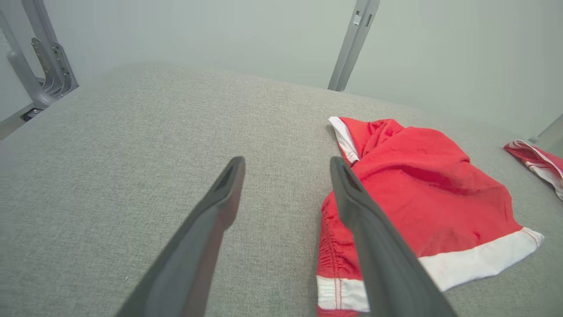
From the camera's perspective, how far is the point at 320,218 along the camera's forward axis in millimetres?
231

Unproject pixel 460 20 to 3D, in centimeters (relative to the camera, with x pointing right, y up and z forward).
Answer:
(56.2, 41.2, 64.0)

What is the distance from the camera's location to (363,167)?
229 millimetres

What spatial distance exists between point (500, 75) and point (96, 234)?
1.196 meters

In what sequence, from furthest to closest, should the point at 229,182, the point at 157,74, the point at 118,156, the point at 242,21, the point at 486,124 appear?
the point at 242,21, the point at 486,124, the point at 157,74, the point at 118,156, the point at 229,182

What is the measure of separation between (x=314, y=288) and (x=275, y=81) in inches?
15.14

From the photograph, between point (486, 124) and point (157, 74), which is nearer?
point (157, 74)

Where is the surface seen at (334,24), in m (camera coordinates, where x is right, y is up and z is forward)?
(0.163, 0.397, 0.659)

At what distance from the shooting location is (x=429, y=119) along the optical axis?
1.517ft

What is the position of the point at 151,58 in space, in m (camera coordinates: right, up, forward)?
(-0.464, 0.327, 0.737)

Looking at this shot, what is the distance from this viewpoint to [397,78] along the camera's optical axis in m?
0.777

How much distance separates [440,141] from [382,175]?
10.1 cm

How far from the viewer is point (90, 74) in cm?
77.6

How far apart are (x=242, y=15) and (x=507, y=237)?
30.50 inches

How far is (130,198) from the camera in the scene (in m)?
0.208

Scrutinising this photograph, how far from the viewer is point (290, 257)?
0.199 meters

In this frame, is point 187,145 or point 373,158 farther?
point 187,145

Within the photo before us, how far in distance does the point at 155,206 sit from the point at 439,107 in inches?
40.44

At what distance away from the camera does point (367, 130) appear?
32.0 centimetres

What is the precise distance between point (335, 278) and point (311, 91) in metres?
0.373

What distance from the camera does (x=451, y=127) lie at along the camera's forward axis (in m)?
0.453

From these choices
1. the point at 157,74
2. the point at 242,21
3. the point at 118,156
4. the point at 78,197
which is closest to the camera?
the point at 78,197

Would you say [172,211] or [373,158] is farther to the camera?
[373,158]
